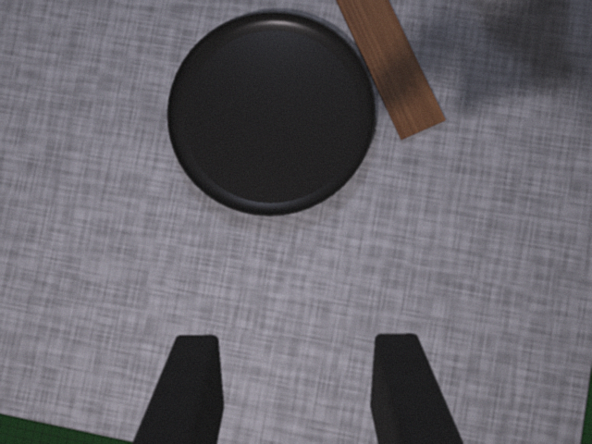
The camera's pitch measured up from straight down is 5°.
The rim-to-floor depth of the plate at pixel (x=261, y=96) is 9 mm.
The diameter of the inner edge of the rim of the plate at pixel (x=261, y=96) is 148 mm.
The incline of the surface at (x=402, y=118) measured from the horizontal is 0°.
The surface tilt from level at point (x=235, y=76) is 0°.
